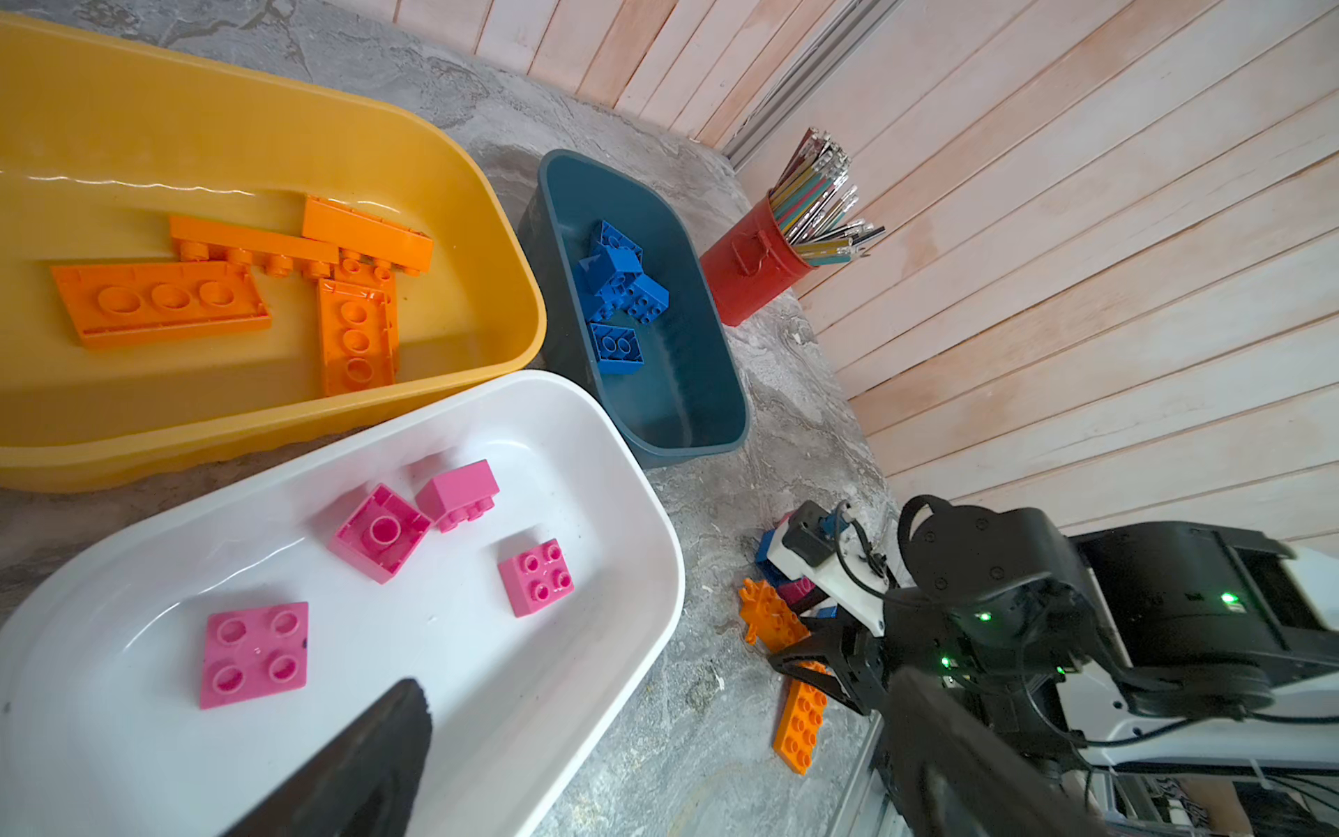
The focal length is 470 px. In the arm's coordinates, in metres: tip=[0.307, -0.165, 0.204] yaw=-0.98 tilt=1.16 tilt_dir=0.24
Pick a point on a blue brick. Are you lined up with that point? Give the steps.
Blue brick: pixel (616, 341)
Where the gripper would land if lowered vertically: (399, 732)
Gap right in the picture ≈ 0.096 m
Gap up in the picture ≈ 0.269 m
Picture right, in the arm's axes = (cos(yaw), sin(yaw)) = (cos(-0.98), sin(-0.98)) = (0.557, -0.830)
Picture up, in the arm's axes = (-sin(yaw), cos(yaw)) = (0.830, 0.557)
Move = gap right * picture right + gap up * picture up = 0.096 * (0.557, -0.830) + 0.269 * (0.830, 0.557) = (0.277, 0.070) m
Target = tip + move = (0.307, -0.165) + (0.277, 0.070) = (0.584, -0.095) m
Length of the move = sqrt(0.277^2 + 0.070^2) = 0.286 m
Lined up (within 0.02 m)? 0.286 >= 0.02, so no
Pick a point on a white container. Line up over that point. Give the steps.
White container: pixel (118, 759)
Where the gripper would land if lowered vertically: (399, 732)
Gap right in the picture ≈ -0.092 m
Gap up in the picture ≈ -0.009 m
Picture right, in the arm's axes = (cos(yaw), sin(yaw)) = (cos(-0.98), sin(-0.98)) = (0.557, -0.830)
Picture up, in the arm's axes = (-sin(yaw), cos(yaw)) = (0.830, 0.557)
Move = gap right * picture right + gap up * picture up = -0.092 * (0.557, -0.830) + (-0.009) * (0.830, 0.557) = (-0.059, 0.071) m
Target = tip + move = (0.307, -0.165) + (-0.059, 0.071) = (0.248, -0.094) m
Length of the move = sqrt((-0.059)^2 + 0.071^2) = 0.092 m
Lined up to begin with (within 0.02 m)? 0.092 >= 0.02, so no
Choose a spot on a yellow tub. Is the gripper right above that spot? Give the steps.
Yellow tub: pixel (141, 132)
Where the gripper would land if lowered vertically: (399, 732)
Gap right in the picture ≈ -0.180 m
Gap up in the picture ≈ 0.217 m
Picture right, in the arm's axes = (cos(yaw), sin(yaw)) = (cos(-0.98), sin(-0.98)) = (0.557, -0.830)
Picture up, in the arm's axes = (-sin(yaw), cos(yaw)) = (0.830, 0.557)
Move = gap right * picture right + gap up * picture up = -0.180 * (0.557, -0.830) + 0.217 * (0.830, 0.557) = (0.080, 0.270) m
Target = tip + move = (0.307, -0.165) + (0.080, 0.270) = (0.387, 0.105) m
Length of the move = sqrt(0.080^2 + 0.270^2) = 0.282 m
Lined up (within 0.02 m)? 0.282 >= 0.02, so no
